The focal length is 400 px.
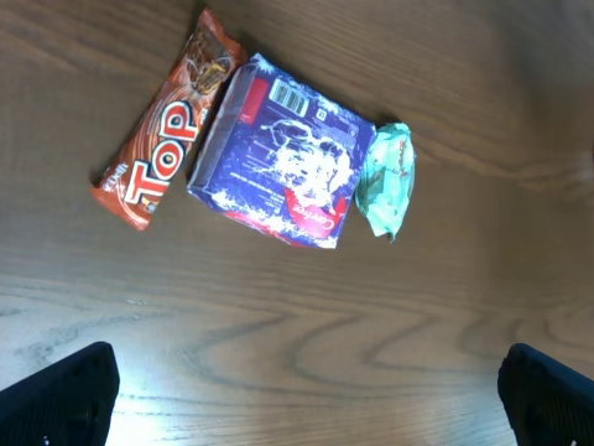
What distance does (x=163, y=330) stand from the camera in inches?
13.48

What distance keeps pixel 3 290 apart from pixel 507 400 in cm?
33.0

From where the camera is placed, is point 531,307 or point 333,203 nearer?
point 333,203

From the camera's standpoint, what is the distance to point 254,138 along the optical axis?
1.010 feet

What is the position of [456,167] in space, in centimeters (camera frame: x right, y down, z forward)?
(19.2, -6.6, 47.8)

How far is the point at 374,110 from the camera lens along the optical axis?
424mm

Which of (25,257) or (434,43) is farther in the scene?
(434,43)

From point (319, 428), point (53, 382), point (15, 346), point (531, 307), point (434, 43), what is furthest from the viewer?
point (531, 307)

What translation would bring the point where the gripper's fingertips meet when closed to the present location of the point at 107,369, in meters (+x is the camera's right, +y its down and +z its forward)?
(-0.046, 0.000, -0.002)

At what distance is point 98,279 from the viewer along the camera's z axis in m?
0.319

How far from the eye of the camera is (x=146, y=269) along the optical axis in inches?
13.16

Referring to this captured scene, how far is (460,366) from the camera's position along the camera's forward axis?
496mm

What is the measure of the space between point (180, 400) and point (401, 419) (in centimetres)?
25.7

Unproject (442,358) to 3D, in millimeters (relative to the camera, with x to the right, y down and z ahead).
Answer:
(177, 164, 481)

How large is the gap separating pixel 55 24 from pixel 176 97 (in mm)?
97

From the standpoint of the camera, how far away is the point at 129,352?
0.331m

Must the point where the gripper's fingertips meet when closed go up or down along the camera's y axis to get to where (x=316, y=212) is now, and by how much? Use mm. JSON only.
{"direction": "up", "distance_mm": 43}

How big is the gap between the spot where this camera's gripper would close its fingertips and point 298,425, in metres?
0.350

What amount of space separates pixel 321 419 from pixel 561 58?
22.80 inches

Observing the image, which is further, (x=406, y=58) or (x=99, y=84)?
(x=406, y=58)

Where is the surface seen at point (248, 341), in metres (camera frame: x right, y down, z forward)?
(-0.045, 0.110, 0.375)

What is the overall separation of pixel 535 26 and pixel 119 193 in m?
0.563

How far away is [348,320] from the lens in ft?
1.382

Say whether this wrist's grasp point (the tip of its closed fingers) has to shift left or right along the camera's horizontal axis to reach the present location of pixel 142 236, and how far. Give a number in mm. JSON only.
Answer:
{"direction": "left", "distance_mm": 127}

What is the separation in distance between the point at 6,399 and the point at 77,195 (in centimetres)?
27.5

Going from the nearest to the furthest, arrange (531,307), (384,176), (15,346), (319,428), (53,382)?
(53,382), (15,346), (384,176), (319,428), (531,307)

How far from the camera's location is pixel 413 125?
447 millimetres
